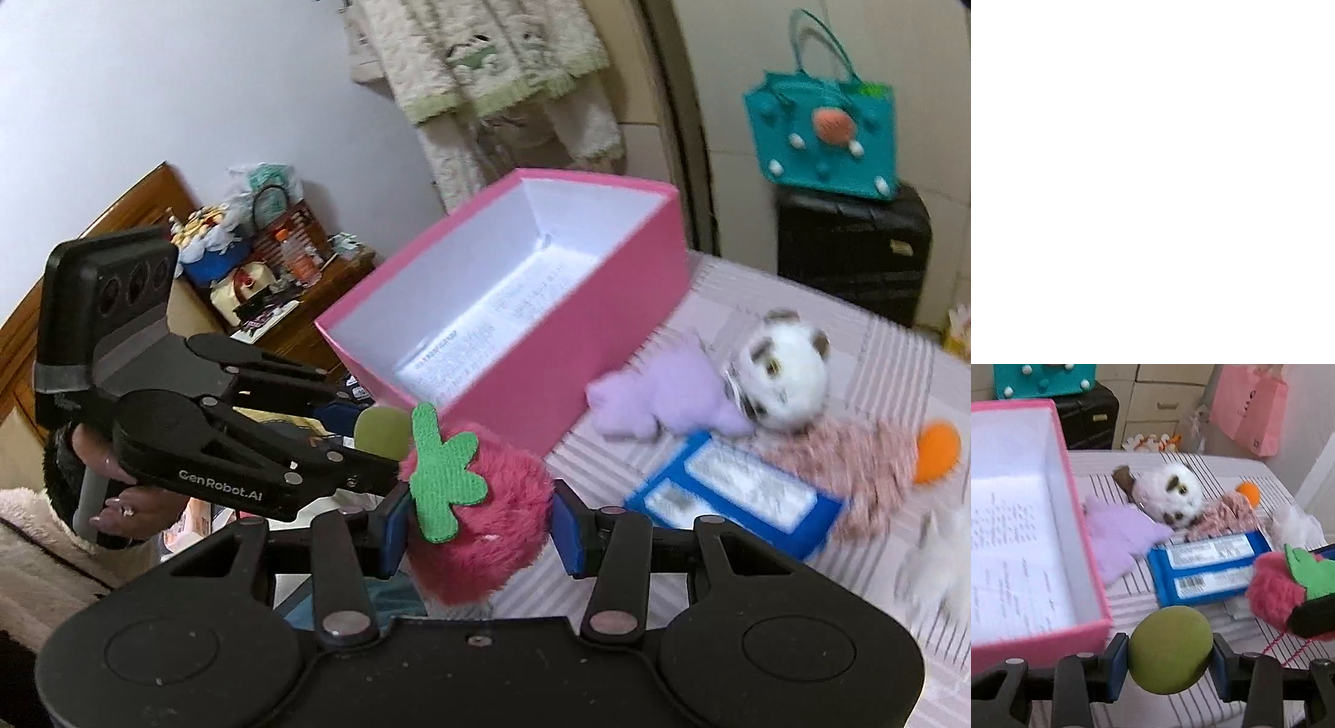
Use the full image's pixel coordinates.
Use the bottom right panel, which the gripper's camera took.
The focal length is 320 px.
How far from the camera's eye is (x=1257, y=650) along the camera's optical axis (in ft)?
0.999

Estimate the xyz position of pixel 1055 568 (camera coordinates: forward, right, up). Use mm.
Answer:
(308, -96, -22)

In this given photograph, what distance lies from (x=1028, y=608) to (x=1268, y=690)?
0.797ft

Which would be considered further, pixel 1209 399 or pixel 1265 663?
pixel 1209 399

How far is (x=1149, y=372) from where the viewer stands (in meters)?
1.108

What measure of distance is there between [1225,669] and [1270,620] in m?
0.048

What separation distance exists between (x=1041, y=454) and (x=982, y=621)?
213 mm

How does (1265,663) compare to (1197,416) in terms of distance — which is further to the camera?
(1197,416)

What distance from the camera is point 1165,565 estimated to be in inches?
12.98

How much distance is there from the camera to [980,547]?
11.89 inches

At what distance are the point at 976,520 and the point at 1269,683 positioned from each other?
13.41 inches

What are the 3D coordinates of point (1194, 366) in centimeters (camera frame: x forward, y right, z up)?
(116.4, 15.9, 73.1)

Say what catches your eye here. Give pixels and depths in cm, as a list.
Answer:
- blue packet (1205, 568): 32.4 cm
- purple cloth (1118, 534): 31.9 cm
- green soft ball (1171, 651): 12.7 cm
- striped table (1161, 713): 24.0 cm
- orange ball (1248, 491): 43.9 cm
- white plush animal (1174, 493): 34.3 cm

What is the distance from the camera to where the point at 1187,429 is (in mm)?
1319

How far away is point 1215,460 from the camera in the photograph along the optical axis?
1.768ft

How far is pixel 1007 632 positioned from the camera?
25.1 cm

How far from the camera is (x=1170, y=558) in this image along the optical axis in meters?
0.336

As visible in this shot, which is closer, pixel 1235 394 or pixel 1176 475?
pixel 1176 475
